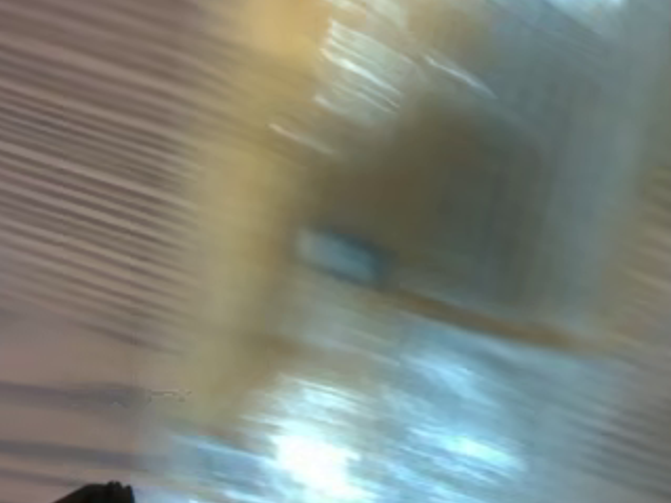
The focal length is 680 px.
Operator: How much greater is the camera distance to the point at (x=253, y=245) than to the point at (x=535, y=32) in centimetres?
Robot: 2.7
Operator: How much greater is the camera distance to the point at (x=15, y=413) than to the point at (x=417, y=285) in centimetres?
Robot: 4.0
Operator: How much greater is the camera distance to the point at (x=135, y=1) than to the point at (x=634, y=49) in centimetres?
Robot: 3.1
Operator: What distance is the point at (x=457, y=344) from the camera at in centimetres?
Robot: 14.8
Operator: How distant is the point at (x=634, y=49) from the point at (x=135, y=1) in centimetres?
Robot: 10.6
